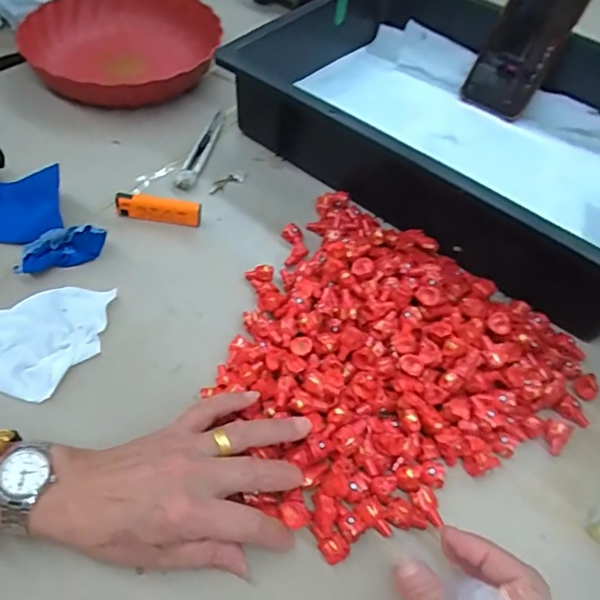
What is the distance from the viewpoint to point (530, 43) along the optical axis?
0.633 meters

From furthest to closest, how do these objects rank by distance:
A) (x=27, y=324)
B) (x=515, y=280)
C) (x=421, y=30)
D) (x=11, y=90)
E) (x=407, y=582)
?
(x=421, y=30), (x=11, y=90), (x=515, y=280), (x=27, y=324), (x=407, y=582)

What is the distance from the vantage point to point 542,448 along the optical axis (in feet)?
1.397

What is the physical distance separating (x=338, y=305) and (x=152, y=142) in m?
0.291

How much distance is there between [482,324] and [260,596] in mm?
260

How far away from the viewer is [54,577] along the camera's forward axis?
0.323 metres

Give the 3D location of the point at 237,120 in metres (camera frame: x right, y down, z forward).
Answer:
(-0.075, -0.211, 0.629)

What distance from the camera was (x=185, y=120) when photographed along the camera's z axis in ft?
1.981

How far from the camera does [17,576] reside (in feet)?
1.049

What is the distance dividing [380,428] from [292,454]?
0.070 meters

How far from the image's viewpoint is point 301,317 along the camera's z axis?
1.415 ft

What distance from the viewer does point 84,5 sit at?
2.277ft

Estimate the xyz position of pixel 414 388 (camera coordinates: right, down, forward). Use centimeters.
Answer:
(8.2, 6.4, 40.7)

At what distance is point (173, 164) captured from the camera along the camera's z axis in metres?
0.555

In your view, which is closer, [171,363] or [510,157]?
[171,363]

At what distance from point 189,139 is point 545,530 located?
0.473 m

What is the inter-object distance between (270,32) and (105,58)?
28.1cm

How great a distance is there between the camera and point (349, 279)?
17.82 inches

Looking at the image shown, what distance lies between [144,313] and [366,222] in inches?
8.87

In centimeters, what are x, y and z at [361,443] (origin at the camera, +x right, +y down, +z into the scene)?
(4.0, 9.7, 37.5)

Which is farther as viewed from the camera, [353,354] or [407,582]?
[353,354]

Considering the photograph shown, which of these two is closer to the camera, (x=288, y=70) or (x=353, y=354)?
(x=353, y=354)

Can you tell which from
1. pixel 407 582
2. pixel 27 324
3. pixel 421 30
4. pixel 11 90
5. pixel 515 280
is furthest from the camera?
pixel 421 30
